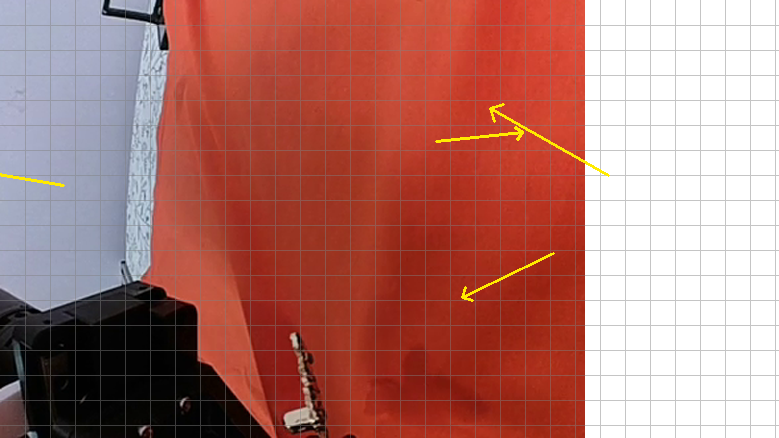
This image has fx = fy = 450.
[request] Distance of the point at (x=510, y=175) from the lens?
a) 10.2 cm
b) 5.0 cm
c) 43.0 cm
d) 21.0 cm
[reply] a
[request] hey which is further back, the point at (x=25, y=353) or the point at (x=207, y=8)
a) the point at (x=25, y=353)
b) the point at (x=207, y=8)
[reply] b
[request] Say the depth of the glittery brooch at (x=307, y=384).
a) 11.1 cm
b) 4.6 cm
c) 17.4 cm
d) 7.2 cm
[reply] a
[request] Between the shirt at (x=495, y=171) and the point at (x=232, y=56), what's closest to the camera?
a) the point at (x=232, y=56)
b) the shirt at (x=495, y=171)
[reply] b
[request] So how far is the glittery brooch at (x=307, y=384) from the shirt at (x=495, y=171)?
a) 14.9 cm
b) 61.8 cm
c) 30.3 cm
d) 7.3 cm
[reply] d
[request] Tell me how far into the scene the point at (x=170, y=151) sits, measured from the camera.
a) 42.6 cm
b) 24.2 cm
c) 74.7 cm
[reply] a
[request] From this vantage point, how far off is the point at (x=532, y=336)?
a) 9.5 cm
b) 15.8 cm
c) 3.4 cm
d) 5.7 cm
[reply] a
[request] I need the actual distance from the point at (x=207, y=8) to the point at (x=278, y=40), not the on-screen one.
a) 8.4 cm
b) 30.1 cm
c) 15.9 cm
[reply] c
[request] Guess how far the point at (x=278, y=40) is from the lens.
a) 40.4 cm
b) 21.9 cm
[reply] b
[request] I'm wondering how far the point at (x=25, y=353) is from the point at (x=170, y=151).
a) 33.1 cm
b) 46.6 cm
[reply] a
